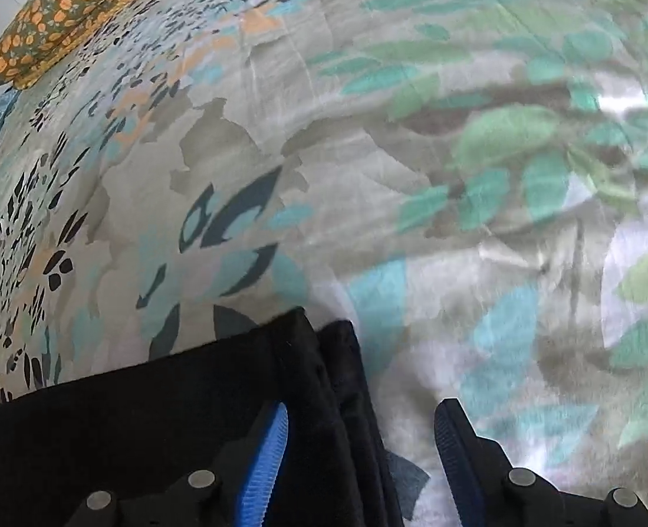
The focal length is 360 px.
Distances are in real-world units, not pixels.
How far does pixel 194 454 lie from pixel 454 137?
19.7cm

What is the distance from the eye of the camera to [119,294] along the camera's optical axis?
0.708 feet

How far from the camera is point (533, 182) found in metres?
0.140

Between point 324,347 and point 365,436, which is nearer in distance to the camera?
point 365,436

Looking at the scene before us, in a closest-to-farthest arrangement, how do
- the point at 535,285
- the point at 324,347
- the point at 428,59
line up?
1. the point at 535,285
2. the point at 324,347
3. the point at 428,59

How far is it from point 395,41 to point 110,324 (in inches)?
10.55

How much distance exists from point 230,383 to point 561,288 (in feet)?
0.478

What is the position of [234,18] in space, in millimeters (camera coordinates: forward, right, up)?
(328, -104, 274)

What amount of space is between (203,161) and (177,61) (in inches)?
7.85

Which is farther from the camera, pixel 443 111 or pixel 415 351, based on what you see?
pixel 443 111

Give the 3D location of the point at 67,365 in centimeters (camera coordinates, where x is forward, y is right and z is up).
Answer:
(21.8, -19.8, -6.8)

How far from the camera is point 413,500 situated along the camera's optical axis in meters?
0.109

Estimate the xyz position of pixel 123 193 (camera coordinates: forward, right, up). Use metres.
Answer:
(0.268, -0.168, 0.063)

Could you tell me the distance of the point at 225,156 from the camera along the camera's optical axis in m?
0.228

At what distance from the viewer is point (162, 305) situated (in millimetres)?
195

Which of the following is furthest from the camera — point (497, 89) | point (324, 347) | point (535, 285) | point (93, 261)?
point (93, 261)

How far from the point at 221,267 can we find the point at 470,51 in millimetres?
197

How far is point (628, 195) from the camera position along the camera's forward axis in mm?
119

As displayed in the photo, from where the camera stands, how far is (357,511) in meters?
0.108

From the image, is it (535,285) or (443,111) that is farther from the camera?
(443,111)

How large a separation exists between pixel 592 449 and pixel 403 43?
251 millimetres

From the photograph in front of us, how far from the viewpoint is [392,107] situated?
18.8cm

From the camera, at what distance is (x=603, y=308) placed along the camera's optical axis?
0.109 metres
